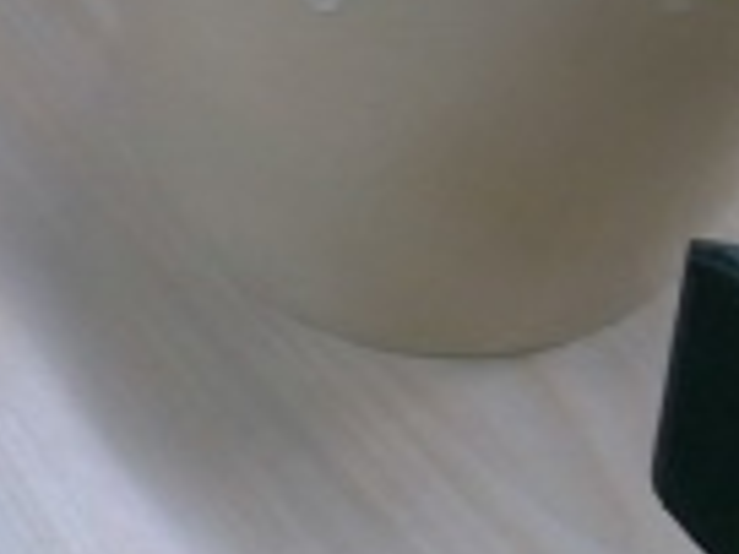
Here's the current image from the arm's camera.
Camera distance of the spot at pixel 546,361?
0.255 meters
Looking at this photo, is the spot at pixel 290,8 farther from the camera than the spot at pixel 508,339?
nope
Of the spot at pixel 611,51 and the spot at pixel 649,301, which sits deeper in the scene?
the spot at pixel 649,301
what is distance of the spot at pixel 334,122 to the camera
0.191 meters
